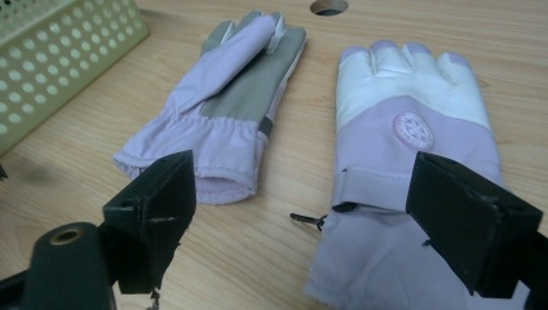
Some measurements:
Pixel (498, 129) lies at roughly 221mm from the camera.
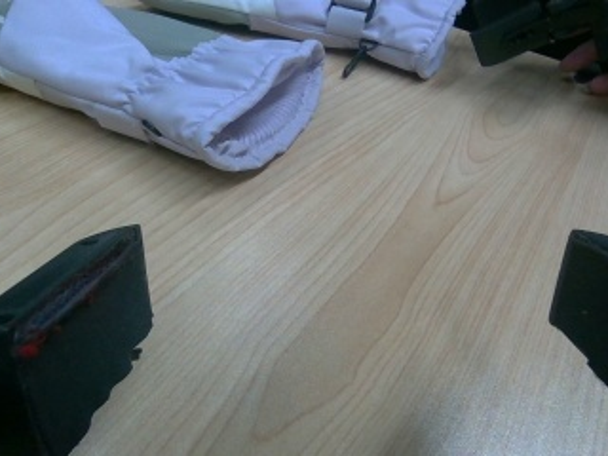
Pixel (392, 418) lies at roughly 119mm from the camera.
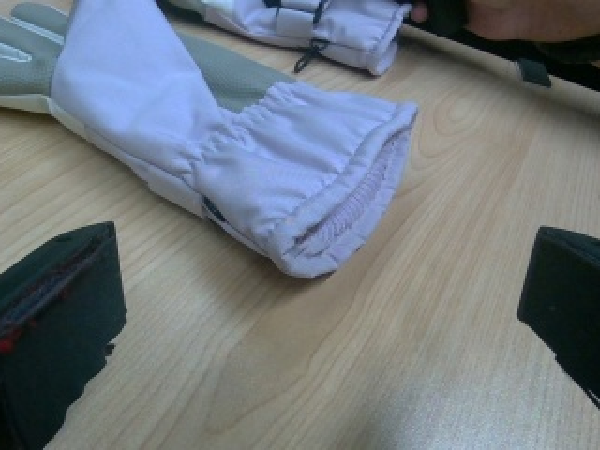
Pixel (567, 291) lies at roughly 80mm from the camera.
